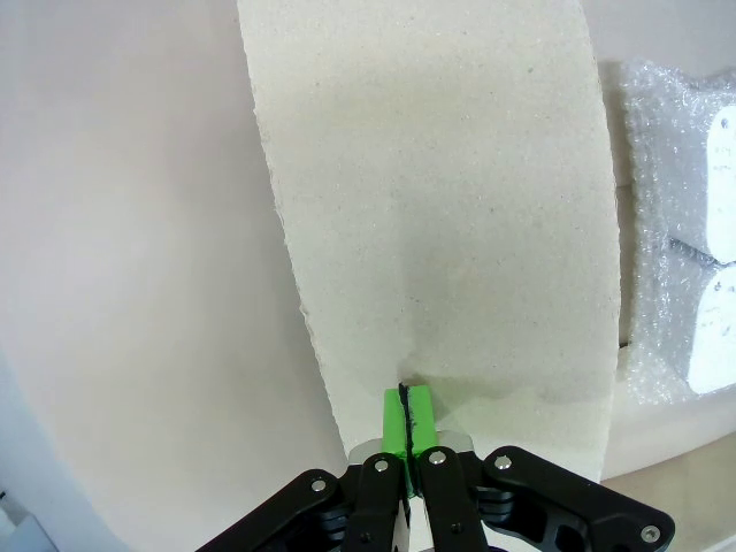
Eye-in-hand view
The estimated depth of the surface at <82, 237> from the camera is 25 cm.
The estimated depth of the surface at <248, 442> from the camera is 28 cm.
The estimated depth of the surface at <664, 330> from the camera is 22 cm.
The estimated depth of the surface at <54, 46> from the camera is 20 cm.
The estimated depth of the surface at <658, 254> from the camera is 20 cm.
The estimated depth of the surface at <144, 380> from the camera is 28 cm.
